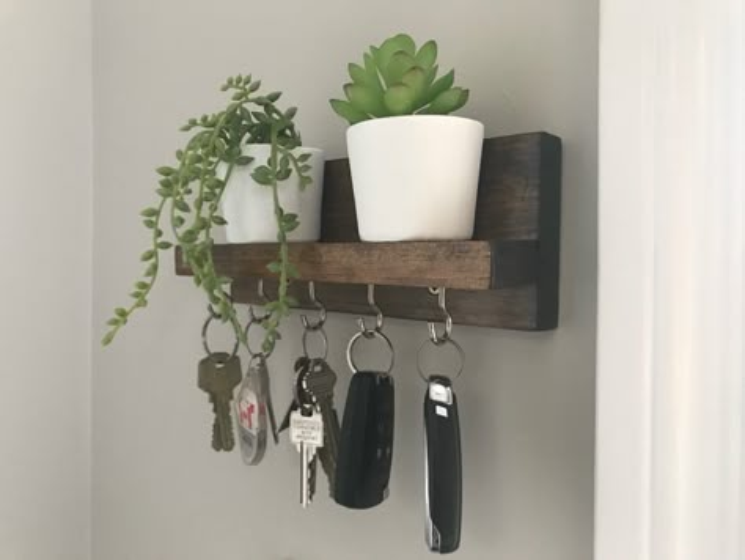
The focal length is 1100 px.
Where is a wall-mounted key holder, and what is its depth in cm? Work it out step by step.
Location: (462, 268)
Opposite edges: (179, 274), (557, 230)
Span in the image = √((557 - 179)² + (274 - 230)²) = 381 px
Physical span ≈ 20.7 cm
Depth = focal length × physical span / span in the image = 1100 × 20.7 / 381 = 59.8 cm
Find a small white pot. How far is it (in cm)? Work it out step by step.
Location: (415, 176)
Opposite edges: (354, 195), (480, 158)
Span in the image = √((480 - 354)² + (195 - 158)²) = 131 px
Physical span ≈ 7.0 cm
Depth = focal length × physical span / span in the image = 1100 × 7.0 / 131 = 58.8 cm
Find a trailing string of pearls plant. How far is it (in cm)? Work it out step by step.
Location: (206, 192)
Opposite edges: (109, 343), (260, 82)
Span in the image = √((260 - 109)² + (343 - 82)²) = 302 px
Physical span ≈ 18.3 cm
Depth = focal length × physical span / span in the image = 1100 × 18.3 / 302 = 66.7 cm
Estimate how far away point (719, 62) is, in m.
0.528
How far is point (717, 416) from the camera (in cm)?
53.1
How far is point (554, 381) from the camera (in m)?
0.610
